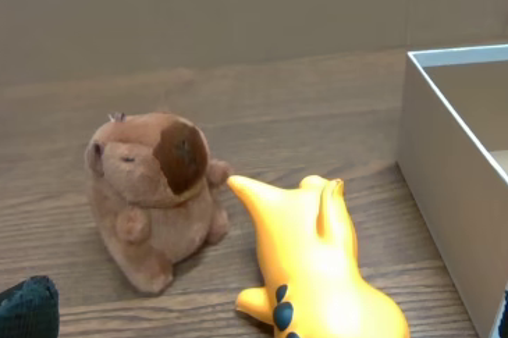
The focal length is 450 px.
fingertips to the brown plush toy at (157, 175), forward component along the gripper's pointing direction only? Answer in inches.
Roughly 6.0 inches ahead of the tips.
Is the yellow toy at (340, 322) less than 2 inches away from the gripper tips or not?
no
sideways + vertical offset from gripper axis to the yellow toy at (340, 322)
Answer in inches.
In the gripper's frame, pointing the fingers straight at the yellow toy at (340, 322) calls for a shift of 1.0 inches to the right and 3.5 inches down.
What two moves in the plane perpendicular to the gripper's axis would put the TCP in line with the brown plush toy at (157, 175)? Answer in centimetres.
The gripper should go 7.1 centimetres to the left and 5.9 centimetres down.
